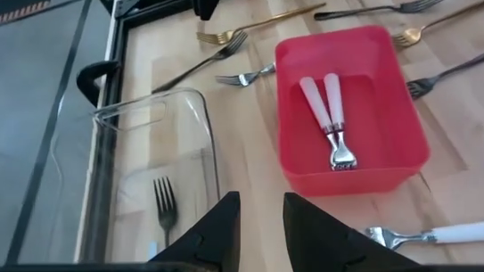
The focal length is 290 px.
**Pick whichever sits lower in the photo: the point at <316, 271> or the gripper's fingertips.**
In the photo, the point at <316, 271> appears lower than the gripper's fingertips.

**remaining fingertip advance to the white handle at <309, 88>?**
Something like 11.1 inches.

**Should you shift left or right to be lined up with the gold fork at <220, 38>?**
Left!

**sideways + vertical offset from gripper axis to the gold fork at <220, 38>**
It's 1.5 inches left and 2.8 inches up.

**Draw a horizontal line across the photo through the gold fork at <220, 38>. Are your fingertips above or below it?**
The fingertips appear below the gold fork at <220, 38> in the photo.

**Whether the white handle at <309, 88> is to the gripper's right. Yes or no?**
yes

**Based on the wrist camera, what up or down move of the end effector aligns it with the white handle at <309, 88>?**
Shift 0.3 inches up to line up.

